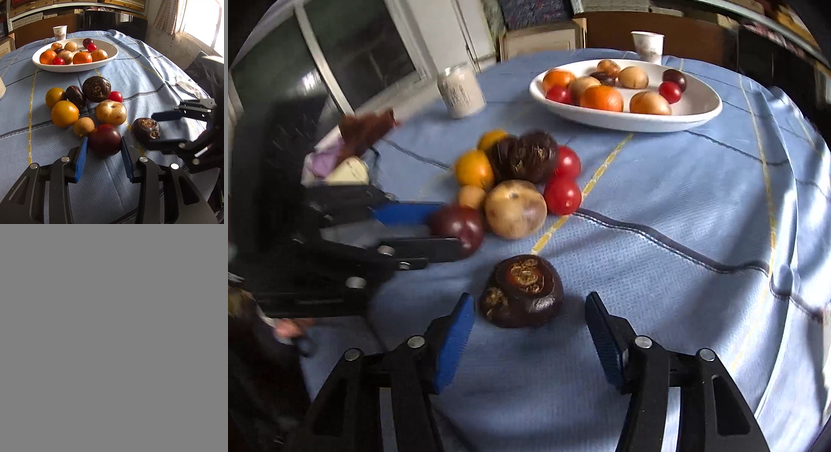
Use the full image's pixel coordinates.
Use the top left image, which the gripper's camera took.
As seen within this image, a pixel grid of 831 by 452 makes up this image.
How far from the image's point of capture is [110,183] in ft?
0.337

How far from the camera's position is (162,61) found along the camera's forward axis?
36.8cm

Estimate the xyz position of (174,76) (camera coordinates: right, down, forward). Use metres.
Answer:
(0.216, -0.120, 0.305)

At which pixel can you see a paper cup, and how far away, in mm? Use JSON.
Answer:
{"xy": [60, 32], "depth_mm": 354}

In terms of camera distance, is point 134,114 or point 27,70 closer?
point 134,114

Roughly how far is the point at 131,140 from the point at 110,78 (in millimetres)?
149

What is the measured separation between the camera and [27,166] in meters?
0.095

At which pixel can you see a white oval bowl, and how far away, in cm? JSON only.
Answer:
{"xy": [105, 60], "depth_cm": 21.5}

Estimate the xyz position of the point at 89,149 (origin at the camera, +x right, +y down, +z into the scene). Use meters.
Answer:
(-0.028, 0.048, 0.128)

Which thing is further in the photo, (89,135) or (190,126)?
(190,126)

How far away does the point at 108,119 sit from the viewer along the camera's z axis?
5.40 inches

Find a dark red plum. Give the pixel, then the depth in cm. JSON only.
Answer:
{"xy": [104, 138], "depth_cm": 10.8}

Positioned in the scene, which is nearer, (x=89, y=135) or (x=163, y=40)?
(x=89, y=135)

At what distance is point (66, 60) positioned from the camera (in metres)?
0.210

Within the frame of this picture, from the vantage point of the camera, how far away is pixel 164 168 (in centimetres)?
7.1

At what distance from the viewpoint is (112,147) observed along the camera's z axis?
0.108m

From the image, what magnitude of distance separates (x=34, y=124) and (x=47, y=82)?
4.15 inches

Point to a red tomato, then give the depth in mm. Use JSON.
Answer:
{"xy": [115, 96], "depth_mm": 171}

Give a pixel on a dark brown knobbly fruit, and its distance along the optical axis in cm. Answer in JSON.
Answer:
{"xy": [146, 129], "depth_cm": 13.9}

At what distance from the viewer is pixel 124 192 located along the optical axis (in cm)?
9.5

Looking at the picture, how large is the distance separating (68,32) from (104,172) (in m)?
1.404

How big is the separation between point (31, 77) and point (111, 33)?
575mm
